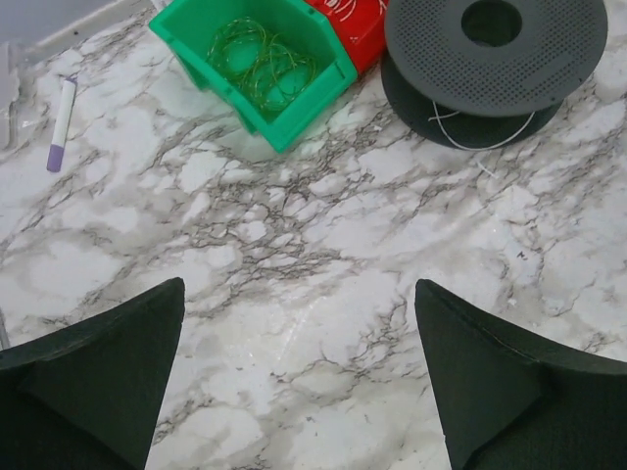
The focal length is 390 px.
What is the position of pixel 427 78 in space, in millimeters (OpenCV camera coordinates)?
(101, -147, 347)

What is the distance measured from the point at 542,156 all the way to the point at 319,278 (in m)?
0.260

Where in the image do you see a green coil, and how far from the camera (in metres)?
(260, 64), 0.447 metres

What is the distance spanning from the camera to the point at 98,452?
90 mm

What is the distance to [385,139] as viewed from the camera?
41.4cm

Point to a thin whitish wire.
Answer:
[473,148]

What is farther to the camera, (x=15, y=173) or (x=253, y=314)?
(x=15, y=173)

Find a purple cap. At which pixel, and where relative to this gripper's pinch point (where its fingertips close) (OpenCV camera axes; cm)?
(56, 159), offset (-30.5, -11.5, 30.5)

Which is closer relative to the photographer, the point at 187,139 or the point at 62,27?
the point at 187,139

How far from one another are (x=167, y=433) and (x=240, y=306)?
0.139 m

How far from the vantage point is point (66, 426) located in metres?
0.078

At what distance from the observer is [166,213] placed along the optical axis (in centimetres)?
42.4

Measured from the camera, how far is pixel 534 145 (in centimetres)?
39.4

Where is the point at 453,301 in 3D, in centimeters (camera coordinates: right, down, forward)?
(4.2, 1.9, 11.7)

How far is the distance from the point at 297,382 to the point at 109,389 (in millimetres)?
292

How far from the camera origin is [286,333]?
0.379 m

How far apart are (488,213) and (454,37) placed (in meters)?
0.171

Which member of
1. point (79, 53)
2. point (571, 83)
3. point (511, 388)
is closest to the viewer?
point (511, 388)

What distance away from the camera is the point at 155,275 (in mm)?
408

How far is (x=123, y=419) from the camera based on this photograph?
0.101 metres
